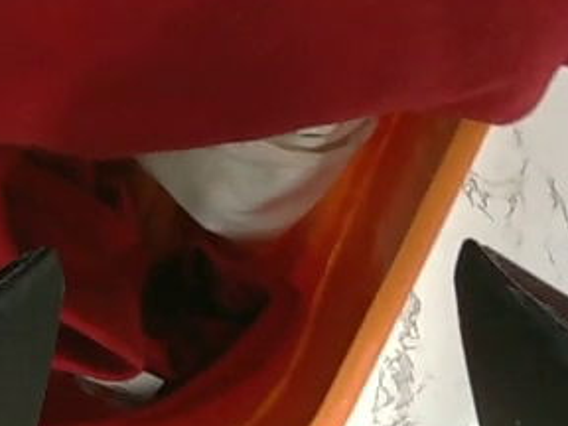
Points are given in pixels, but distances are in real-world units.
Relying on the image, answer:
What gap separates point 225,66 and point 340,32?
2.2 cm

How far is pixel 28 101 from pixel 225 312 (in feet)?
0.663

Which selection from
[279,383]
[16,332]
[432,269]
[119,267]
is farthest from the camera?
[432,269]

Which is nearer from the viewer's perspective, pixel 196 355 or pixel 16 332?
pixel 16 332

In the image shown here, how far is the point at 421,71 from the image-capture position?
15.5cm

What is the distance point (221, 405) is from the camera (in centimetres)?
27.7

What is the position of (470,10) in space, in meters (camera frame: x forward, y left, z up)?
(0.149, -0.036, 0.039)

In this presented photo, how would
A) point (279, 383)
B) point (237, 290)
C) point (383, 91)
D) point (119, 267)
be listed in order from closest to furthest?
1. point (383, 91)
2. point (119, 267)
3. point (279, 383)
4. point (237, 290)

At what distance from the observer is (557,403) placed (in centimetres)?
10.0

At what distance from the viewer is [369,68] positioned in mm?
147

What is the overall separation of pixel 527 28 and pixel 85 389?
0.622 ft

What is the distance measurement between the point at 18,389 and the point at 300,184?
183mm

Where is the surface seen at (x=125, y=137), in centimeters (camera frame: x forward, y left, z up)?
(13.2, 2.7, 1.3)

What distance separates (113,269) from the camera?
0.808 feet

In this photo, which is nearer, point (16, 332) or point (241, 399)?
point (16, 332)

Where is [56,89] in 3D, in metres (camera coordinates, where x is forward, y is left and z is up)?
(0.127, 0.038, 0.021)

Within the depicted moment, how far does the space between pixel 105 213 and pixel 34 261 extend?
0.377 ft

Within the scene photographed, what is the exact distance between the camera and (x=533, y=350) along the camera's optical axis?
108mm

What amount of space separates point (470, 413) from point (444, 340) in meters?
0.038

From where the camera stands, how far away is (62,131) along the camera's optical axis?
129 mm

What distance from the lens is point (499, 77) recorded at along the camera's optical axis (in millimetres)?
170

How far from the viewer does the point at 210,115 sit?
0.445 feet

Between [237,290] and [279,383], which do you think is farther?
[237,290]
